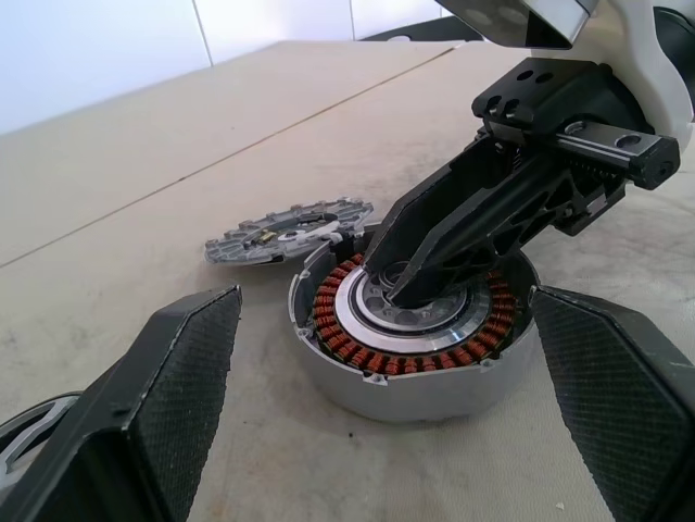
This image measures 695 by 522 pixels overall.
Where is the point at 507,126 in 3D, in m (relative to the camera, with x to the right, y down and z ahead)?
(0.056, -0.048, 0.150)

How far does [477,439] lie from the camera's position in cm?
13.7

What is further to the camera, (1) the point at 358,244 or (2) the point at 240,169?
(2) the point at 240,169

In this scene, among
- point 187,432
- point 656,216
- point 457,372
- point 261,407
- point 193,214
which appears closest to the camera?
point 187,432

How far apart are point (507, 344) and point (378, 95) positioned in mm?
374

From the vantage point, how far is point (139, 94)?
0.62 metres

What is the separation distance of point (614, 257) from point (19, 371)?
0.922 feet

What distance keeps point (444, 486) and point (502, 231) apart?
0.08 m

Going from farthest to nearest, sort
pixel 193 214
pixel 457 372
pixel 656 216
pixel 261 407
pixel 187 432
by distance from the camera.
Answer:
pixel 193 214 > pixel 656 216 > pixel 261 407 > pixel 457 372 > pixel 187 432

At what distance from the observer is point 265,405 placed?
0.16 meters

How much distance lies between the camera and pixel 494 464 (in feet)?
0.42

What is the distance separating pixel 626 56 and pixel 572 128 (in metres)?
0.03

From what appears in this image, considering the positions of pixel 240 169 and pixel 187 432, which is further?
pixel 240 169

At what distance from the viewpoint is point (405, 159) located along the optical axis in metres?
0.31

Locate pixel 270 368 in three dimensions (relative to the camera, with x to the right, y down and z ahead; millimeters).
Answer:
(-31, 42, 173)

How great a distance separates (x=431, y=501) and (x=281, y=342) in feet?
0.29

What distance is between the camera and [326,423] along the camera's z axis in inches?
5.87

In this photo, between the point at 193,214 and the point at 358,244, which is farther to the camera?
the point at 193,214

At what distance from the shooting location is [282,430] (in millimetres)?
149

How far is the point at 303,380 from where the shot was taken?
16.6 cm

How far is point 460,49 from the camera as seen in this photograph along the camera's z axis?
57.8 centimetres

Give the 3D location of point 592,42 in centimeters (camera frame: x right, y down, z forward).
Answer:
(7.7, -7.0, 13.4)

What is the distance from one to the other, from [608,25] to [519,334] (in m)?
0.10
